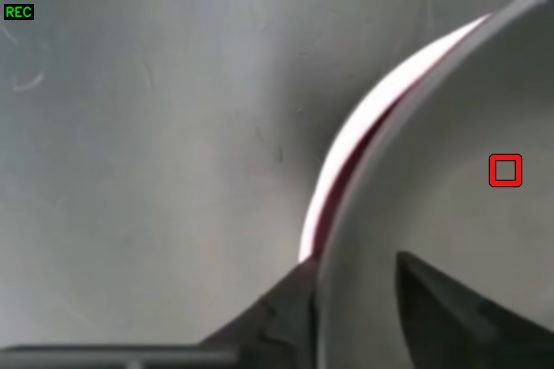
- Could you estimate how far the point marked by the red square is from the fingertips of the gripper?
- 7.3 centimetres
